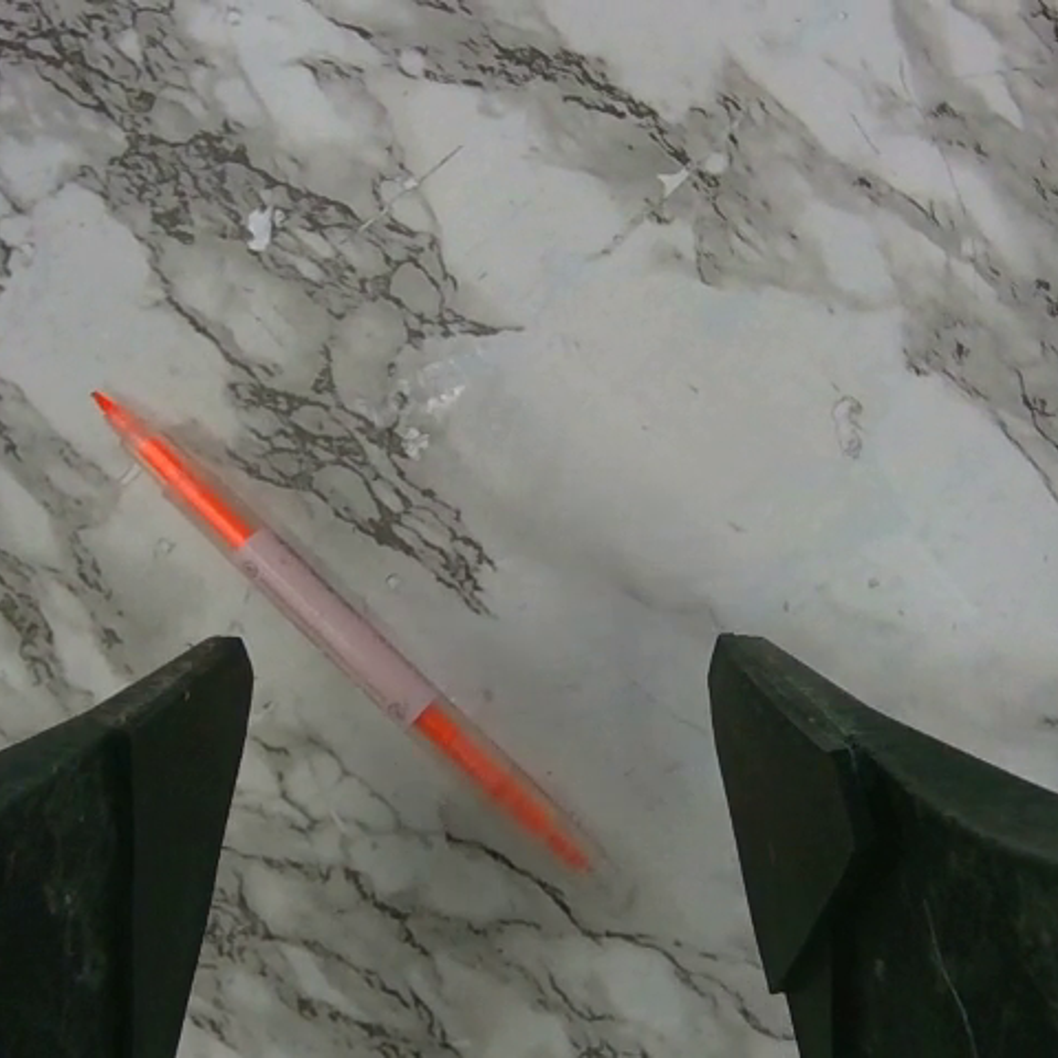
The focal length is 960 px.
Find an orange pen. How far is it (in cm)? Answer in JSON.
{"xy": [327, 618], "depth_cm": 18.8}
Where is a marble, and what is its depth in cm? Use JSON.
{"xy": [858, 329], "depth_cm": 19.3}
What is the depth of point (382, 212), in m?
0.198
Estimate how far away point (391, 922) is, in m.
0.194
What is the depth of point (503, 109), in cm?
19.7
